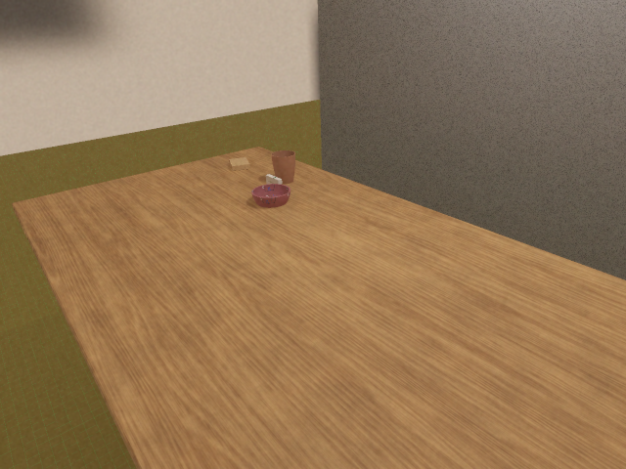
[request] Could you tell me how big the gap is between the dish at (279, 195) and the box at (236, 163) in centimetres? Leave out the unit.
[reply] 22
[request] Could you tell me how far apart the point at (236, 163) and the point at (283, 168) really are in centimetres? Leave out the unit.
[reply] 21
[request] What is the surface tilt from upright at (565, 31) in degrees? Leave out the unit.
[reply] 0
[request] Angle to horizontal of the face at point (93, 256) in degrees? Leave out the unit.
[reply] 0
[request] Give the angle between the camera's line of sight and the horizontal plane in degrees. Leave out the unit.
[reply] 27
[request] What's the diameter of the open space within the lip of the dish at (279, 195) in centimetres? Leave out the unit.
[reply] 8
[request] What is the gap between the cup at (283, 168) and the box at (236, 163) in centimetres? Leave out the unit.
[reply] 13
